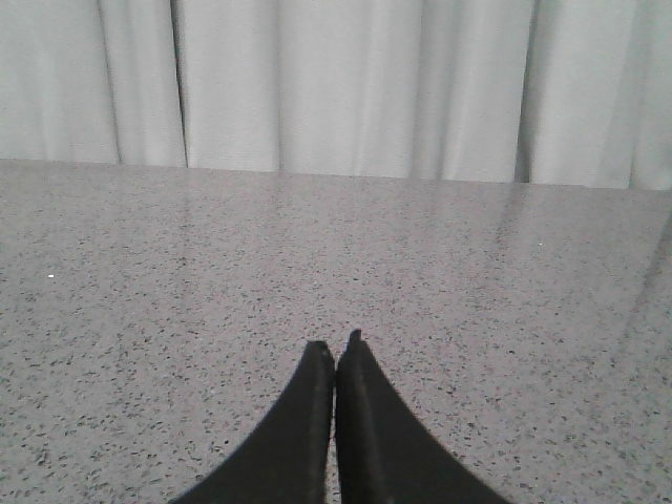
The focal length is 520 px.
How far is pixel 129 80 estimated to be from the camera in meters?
0.553

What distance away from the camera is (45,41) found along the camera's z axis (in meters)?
0.525

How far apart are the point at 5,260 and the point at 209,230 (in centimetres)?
14.1

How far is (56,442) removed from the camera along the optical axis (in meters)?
0.211

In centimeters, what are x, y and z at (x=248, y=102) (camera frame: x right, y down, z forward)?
(-9.7, -14.1, 56.8)

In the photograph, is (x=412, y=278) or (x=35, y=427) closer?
(x=35, y=427)

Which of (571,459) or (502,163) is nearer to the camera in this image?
(571,459)

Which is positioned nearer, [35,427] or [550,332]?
[35,427]

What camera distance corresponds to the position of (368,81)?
0.571 metres

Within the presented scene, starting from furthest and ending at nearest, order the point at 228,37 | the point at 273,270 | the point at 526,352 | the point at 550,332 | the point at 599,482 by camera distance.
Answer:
the point at 228,37
the point at 273,270
the point at 550,332
the point at 526,352
the point at 599,482

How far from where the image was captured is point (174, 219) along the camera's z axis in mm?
443

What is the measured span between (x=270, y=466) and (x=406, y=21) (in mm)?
554

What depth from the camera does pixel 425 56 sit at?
0.600m

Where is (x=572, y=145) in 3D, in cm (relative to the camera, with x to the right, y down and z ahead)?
(28.8, -10.4, 63.6)

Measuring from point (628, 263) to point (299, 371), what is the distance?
0.421m

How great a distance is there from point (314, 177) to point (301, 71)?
12.4 centimetres

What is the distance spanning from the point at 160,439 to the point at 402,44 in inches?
18.58

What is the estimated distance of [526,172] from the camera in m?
0.665

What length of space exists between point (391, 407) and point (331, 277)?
28.2cm

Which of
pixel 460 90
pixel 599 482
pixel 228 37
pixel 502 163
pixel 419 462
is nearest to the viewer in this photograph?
pixel 419 462

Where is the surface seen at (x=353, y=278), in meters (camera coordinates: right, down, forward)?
(0.012, 0.034, 0.367)

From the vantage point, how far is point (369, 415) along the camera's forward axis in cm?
8.2

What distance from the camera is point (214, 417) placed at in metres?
0.231
